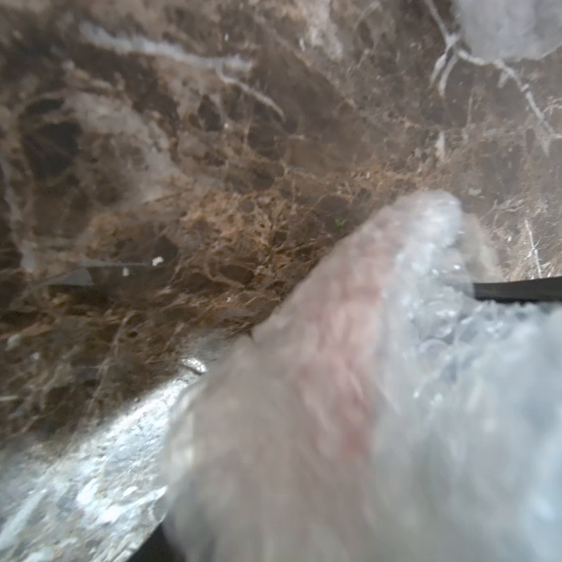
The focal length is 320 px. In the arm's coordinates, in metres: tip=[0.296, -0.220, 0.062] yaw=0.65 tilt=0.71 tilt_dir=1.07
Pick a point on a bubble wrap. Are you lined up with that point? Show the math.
Bubble wrap: pixel (516, 22)
Spot straight below the gripper: (252, 386)
Gap right in the image ≈ 0.117 m
Gap up in the image ≈ 0.144 m
Image right, in the arm's axes = (cos(yaw), sin(yaw)) = (cos(0.65), sin(0.65)) = (0.796, 0.605)
Image up, in the arm's axes = (-sin(yaw), cos(yaw)) = (-0.605, 0.796)
Move = gap right · image right + gap up · image up = 0.117 · (0.796, 0.605) + 0.144 · (-0.605, 0.796) = (0.006, 0.185) m
New position = tip + move = (0.296, -0.220) + (0.006, 0.185) = (0.302, -0.035) m
Length of the move = √(0.006² + 0.185²) = 0.185 m
Lined up (within 0.02 m)? 0.185 ≥ 0.02, so no
